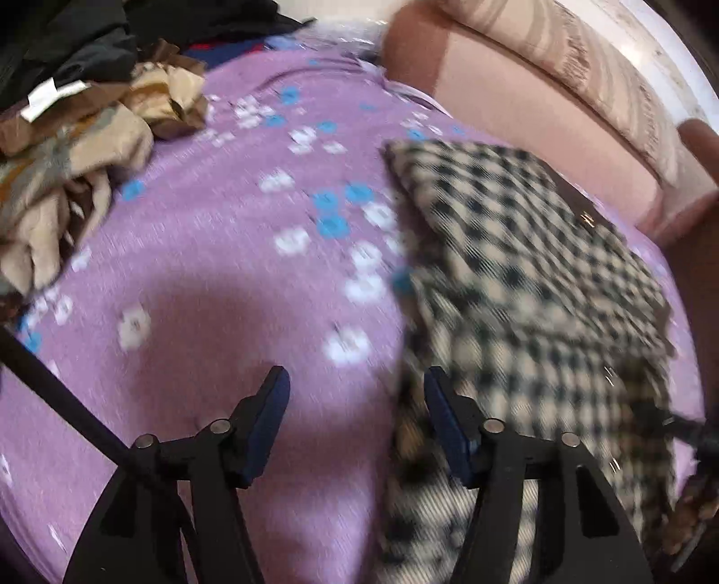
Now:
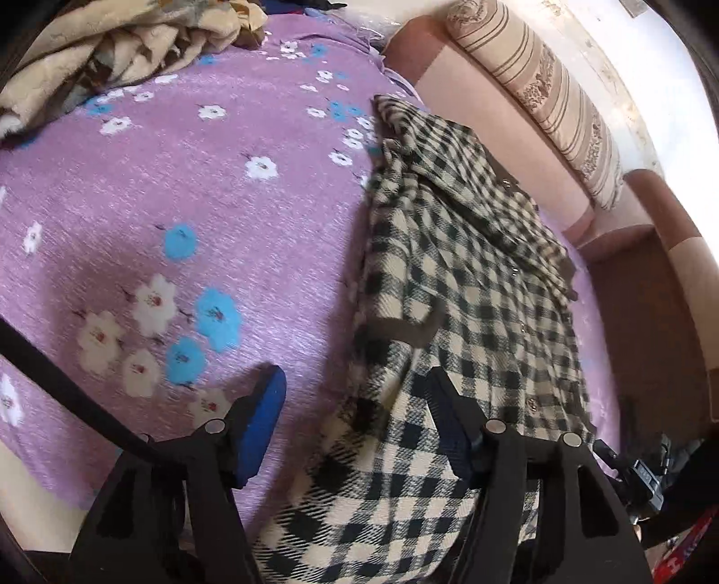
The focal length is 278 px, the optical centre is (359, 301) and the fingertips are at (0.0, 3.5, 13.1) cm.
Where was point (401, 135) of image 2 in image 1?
[441, 250]
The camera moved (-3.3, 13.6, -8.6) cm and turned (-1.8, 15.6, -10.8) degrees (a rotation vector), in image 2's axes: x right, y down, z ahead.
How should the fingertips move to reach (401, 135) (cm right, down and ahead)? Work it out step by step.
Match in image 1: (441, 250)
Lens distortion: too large to triangulate
Depth ≈ 23.6 cm
Right of the camera ≈ 4.1 cm
Down from the camera ≈ -16.2 cm
Offset = (right, down, depth) - fingertips = (4.1, -16.2, 23.6) - (0.0, 3.5, 13.1) = (4.1, -19.7, 10.5) cm
Would closing now pinch that exact spot? no
